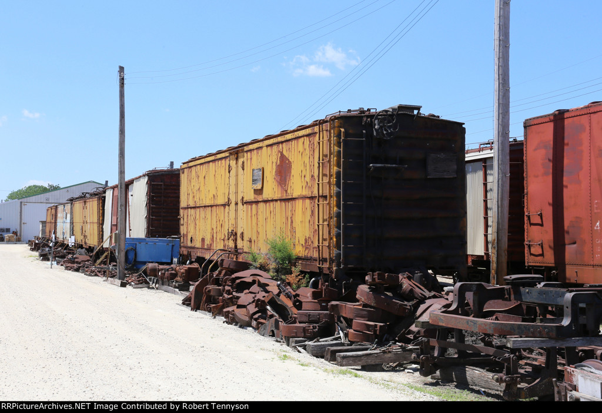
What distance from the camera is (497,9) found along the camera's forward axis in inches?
408

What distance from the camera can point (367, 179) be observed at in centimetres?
986

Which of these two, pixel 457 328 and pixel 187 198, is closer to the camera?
pixel 457 328

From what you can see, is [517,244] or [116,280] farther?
[116,280]

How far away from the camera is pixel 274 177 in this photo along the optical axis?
12188 mm

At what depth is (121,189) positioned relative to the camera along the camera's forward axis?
71.9 feet

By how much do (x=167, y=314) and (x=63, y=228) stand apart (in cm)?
3485

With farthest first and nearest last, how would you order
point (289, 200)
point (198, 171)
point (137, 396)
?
point (198, 171) > point (289, 200) > point (137, 396)

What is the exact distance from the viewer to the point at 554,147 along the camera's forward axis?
1013cm

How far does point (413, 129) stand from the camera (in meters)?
10.3

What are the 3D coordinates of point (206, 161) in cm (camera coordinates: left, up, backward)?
(308, 145, -1678)

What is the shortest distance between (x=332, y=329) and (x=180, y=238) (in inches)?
448

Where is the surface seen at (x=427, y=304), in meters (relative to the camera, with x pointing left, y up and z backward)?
(-1.85, -1.44, -7.58)

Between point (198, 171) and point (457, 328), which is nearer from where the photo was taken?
point (457, 328)

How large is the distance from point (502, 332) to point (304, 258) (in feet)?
19.1

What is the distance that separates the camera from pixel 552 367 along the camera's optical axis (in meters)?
5.37

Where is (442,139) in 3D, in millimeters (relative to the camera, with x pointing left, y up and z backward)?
(-2902, 1370, -10586)

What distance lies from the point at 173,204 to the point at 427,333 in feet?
58.4

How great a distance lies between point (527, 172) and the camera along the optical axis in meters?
10.8

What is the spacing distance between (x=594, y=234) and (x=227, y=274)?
7.99 meters

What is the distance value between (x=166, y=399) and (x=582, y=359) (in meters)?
4.40

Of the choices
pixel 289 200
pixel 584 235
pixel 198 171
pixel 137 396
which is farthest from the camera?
pixel 198 171

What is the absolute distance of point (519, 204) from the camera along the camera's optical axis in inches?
480
